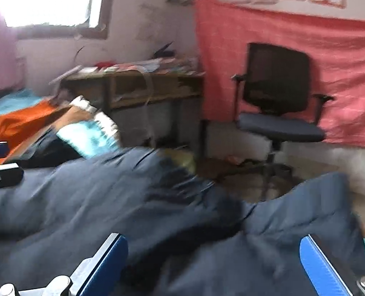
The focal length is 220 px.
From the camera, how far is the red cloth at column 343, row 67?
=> 119 cm
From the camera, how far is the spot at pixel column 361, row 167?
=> 130 cm
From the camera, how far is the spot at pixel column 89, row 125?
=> 65 cm
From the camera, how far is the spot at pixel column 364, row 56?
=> 109 cm
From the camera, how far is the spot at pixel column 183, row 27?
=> 169 cm
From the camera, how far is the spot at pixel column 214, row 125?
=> 186 cm
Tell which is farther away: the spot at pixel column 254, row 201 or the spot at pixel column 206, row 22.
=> The spot at pixel column 206, row 22
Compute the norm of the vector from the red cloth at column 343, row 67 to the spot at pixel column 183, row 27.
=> 129 cm
